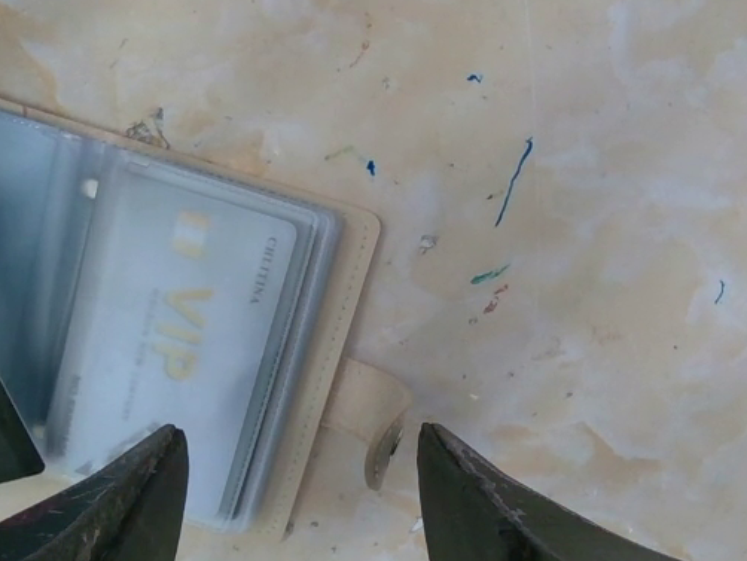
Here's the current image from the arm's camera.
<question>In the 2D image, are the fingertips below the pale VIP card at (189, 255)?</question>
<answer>yes</answer>
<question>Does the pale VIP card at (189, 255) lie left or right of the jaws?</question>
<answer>left</answer>
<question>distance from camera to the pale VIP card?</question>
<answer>170mm</answer>
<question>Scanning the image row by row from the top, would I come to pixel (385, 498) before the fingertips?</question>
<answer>no</answer>
